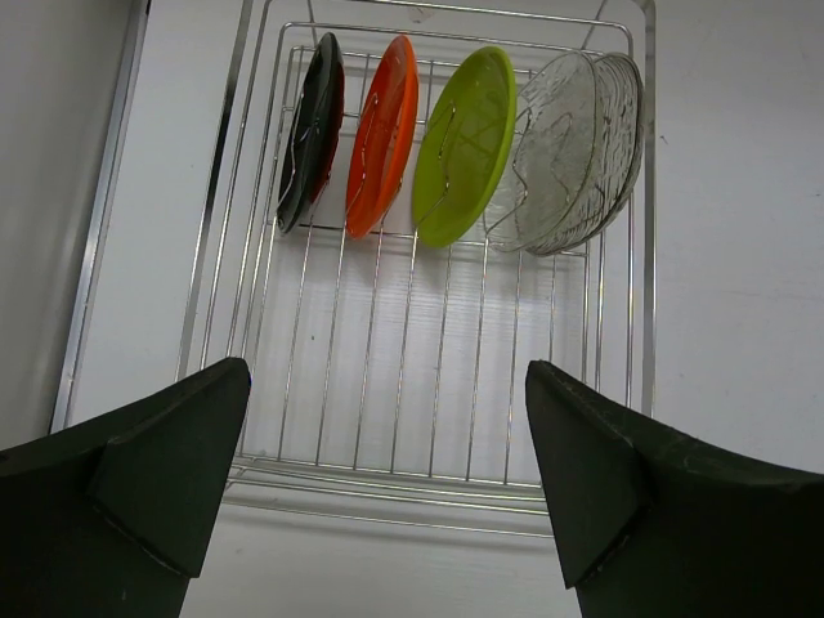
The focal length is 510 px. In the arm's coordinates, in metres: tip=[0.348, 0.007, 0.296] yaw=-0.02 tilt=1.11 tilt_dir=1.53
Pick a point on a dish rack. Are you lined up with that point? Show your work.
Dish rack: pixel (388, 346)
Going straight down, the gripper lands at: (385, 407)
Offset right in the image: about 0.002 m
Offset up in the image: about 0.051 m
Image right, in the arm's axes = (cos(yaw), sin(yaw)) = (cos(-0.02), sin(-0.02)) = (1.000, -0.020)
Image up, in the arm's axes = (-sin(yaw), cos(yaw)) = (0.020, 1.000)
Move = offset right * image right + offset up * image up = 0.002 * (1.000, -0.020) + 0.051 * (0.020, 1.000) = (0.003, 0.051) m
Target = tip + move = (0.348, 0.007) + (0.003, 0.051) = (0.351, 0.058) m
Length of the move = sqrt(0.003^2 + 0.051^2) = 0.051 m
Lined up (within 0.02 m)? 0.051 >= 0.02, so no
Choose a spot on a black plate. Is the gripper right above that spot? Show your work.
Black plate: pixel (318, 116)
Going straight down, the gripper lands at: (385, 407)
Offset right in the image: about -0.050 m
Offset up in the image: about 0.195 m
Image right, in the arm's axes = (cos(yaw), sin(yaw)) = (cos(-0.02), sin(-0.02)) = (1.000, -0.020)
Image up, in the arm's axes = (-sin(yaw), cos(yaw)) = (0.020, 1.000)
Move = offset right * image right + offset up * image up = -0.050 * (1.000, -0.020) + 0.195 * (0.020, 1.000) = (-0.046, 0.196) m
Target = tip + move = (0.348, 0.007) + (-0.046, 0.196) = (0.302, 0.203) m
Length of the move = sqrt((-0.046)^2 + 0.196^2) = 0.201 m
Lined up (within 0.02 m)? 0.201 >= 0.02, so no
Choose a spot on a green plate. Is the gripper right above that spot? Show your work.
Green plate: pixel (468, 142)
Going straight down, the gripper lands at: (385, 407)
Offset right in the image: about 0.058 m
Offset up in the image: about 0.188 m
Image right, in the arm's axes = (cos(yaw), sin(yaw)) = (cos(-0.02), sin(-0.02)) = (1.000, -0.020)
Image up, in the arm's axes = (-sin(yaw), cos(yaw)) = (0.020, 1.000)
Move = offset right * image right + offset up * image up = 0.058 * (1.000, -0.020) + 0.188 * (0.020, 1.000) = (0.062, 0.187) m
Target = tip + move = (0.348, 0.007) + (0.062, 0.187) = (0.410, 0.194) m
Length of the move = sqrt(0.062^2 + 0.187^2) = 0.197 m
Lined up (within 0.02 m)? 0.197 >= 0.02, so no
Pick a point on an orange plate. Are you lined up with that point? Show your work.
Orange plate: pixel (390, 108)
Going straight down, the gripper lands at: (385, 407)
Offset right in the image: about 0.001 m
Offset up in the image: about 0.210 m
Image right, in the arm's axes = (cos(yaw), sin(yaw)) = (cos(-0.02), sin(-0.02)) = (1.000, -0.020)
Image up, in the arm's axes = (-sin(yaw), cos(yaw)) = (0.020, 1.000)
Move = offset right * image right + offset up * image up = 0.001 * (1.000, -0.020) + 0.210 * (0.020, 1.000) = (0.005, 0.210) m
Target = tip + move = (0.348, 0.007) + (0.005, 0.210) = (0.353, 0.217) m
Length of the move = sqrt(0.005^2 + 0.210^2) = 0.210 m
Lined up (within 0.02 m)? 0.210 >= 0.02, so no
